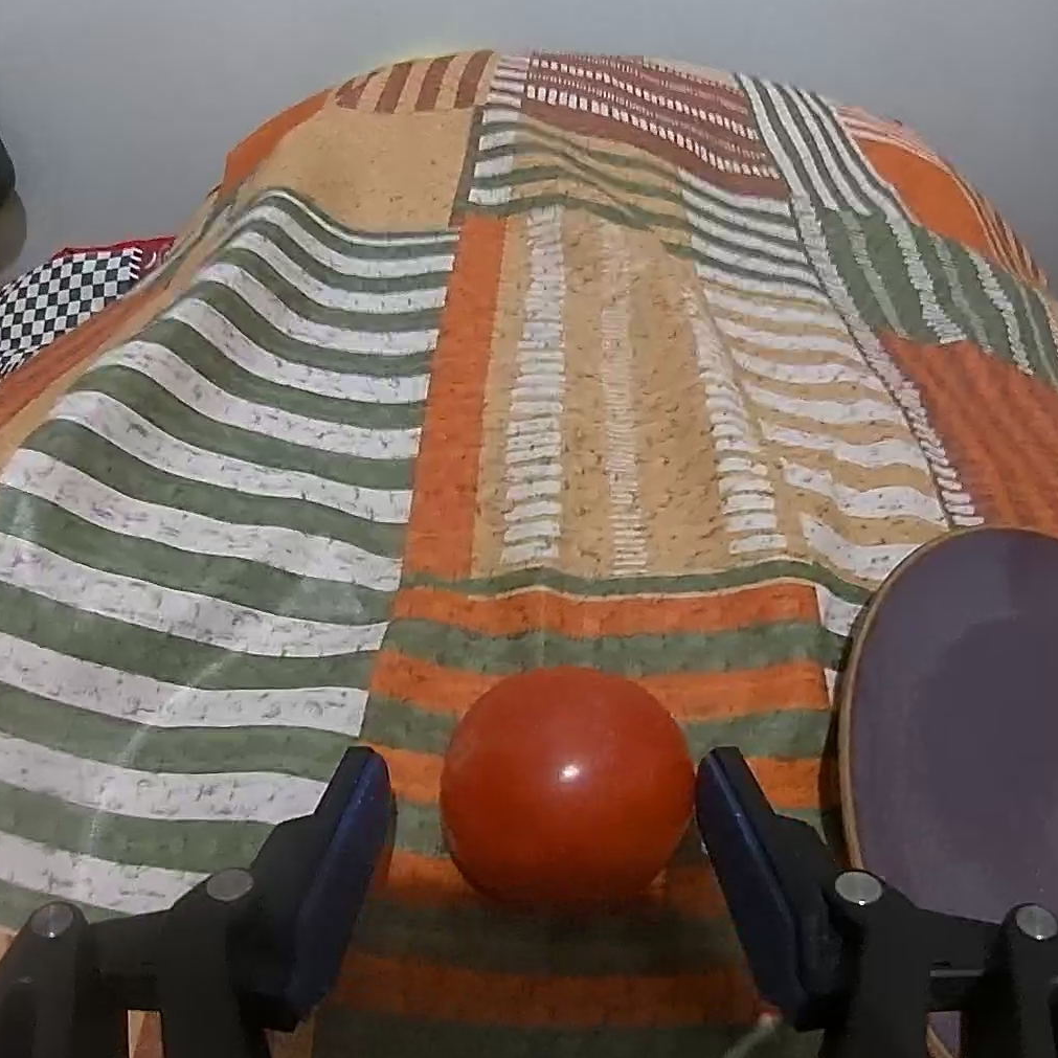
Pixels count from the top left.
Which way should the gripper drift, left or right, to bump into the purple plate at (1039, 741)?
right

Should the operator aim the camera further left or right to push the purple plate at (1039, 741) out of the frame sooner?
left

